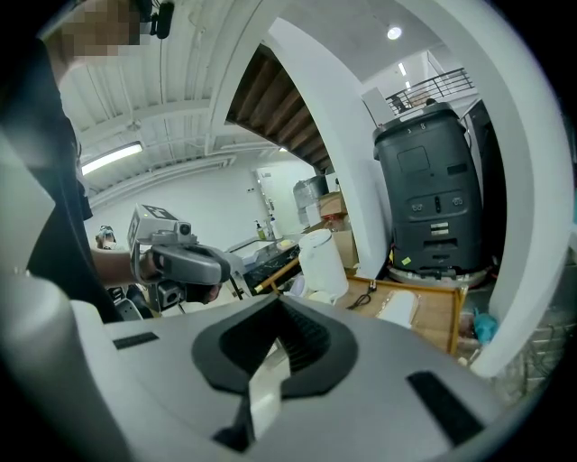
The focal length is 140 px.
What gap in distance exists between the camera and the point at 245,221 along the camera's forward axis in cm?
324.8

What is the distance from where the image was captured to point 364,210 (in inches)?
30.37

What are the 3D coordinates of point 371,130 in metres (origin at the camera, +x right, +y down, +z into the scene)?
(0.986, -1.097, 1.134)

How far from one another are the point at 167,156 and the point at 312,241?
3.282 m

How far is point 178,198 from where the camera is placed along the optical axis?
255.8 centimetres

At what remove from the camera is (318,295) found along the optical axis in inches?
17.98

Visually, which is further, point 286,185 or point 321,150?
point 286,185

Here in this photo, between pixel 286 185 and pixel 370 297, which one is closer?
pixel 370 297

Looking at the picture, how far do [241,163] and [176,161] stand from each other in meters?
1.578

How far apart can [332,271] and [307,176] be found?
417.9 centimetres

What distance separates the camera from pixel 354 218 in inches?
31.44

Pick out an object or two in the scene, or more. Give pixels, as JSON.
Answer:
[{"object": "tube lamp", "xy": [113, 158]}]

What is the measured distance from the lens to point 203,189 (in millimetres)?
2820

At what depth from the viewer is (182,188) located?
8.517 feet

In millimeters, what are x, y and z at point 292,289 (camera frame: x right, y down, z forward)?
(49, 268, 593)

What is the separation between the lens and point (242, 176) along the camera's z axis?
3.285 meters

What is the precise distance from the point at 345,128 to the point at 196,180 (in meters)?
3.159
